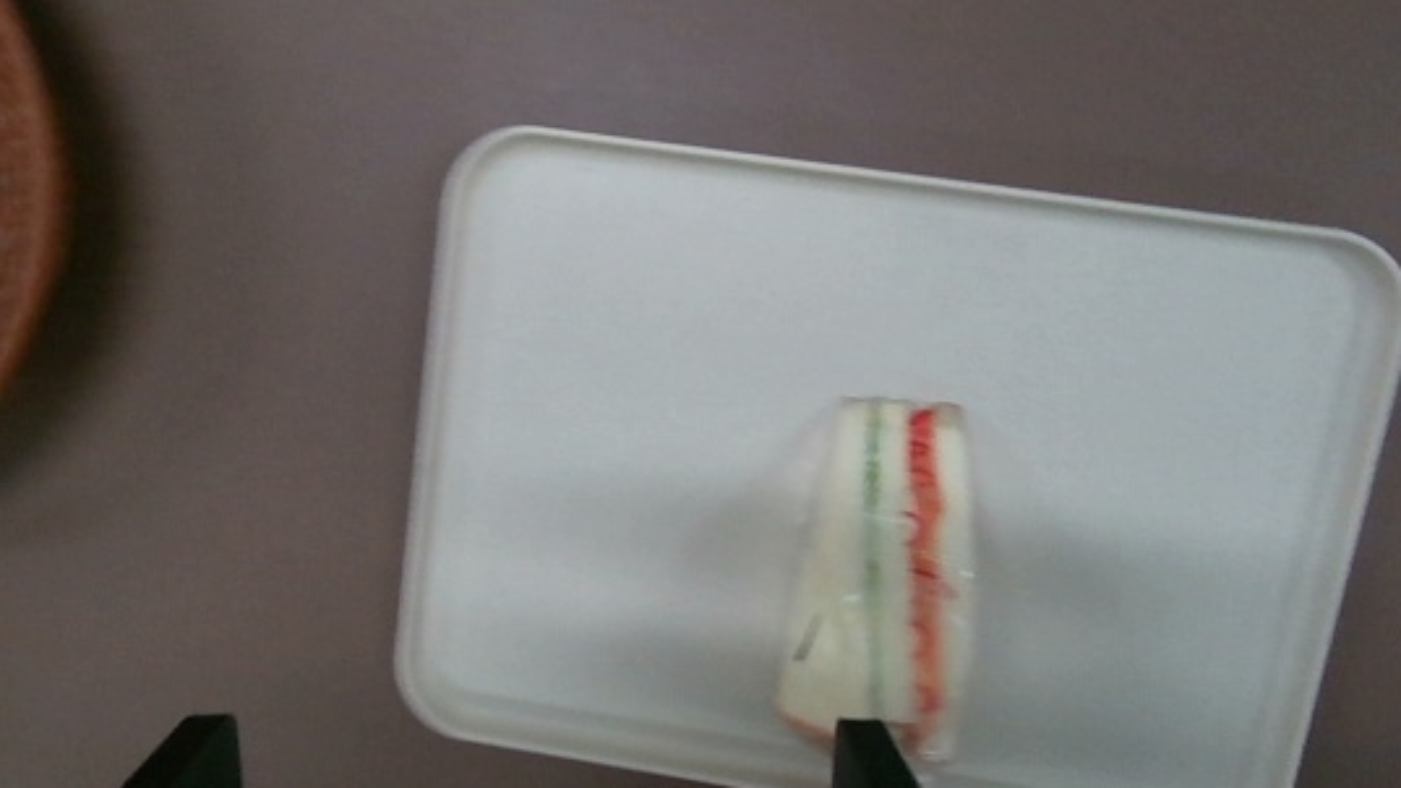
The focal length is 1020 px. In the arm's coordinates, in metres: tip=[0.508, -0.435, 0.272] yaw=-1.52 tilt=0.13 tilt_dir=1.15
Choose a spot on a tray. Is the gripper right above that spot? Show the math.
Tray: at (617, 421)
Spot straight below the gripper: (660, 461)
Error right in the image: about -0.018 m
Error up in the image: about 0.018 m
Image right, in the arm's axes = (cos(yaw), sin(yaw)) = (cos(-1.52), sin(-1.52)) = (0.051, -0.999)
Image up, in the arm's axes = (-sin(yaw), cos(yaw)) = (0.999, 0.051)
Move = error right * image right + error up * image up = -0.018 * (0.051, -0.999) + 0.018 * (0.999, 0.051) = (0.017, 0.019) m
Goal = tip + move = (0.508, -0.435) + (0.017, 0.019) = (0.525, -0.416) m
Distance to move = sqrt(0.017^2 + 0.019^2) = 0.025 m
Lined up (within 0.02 m)? 0.025 >= 0.02, so no
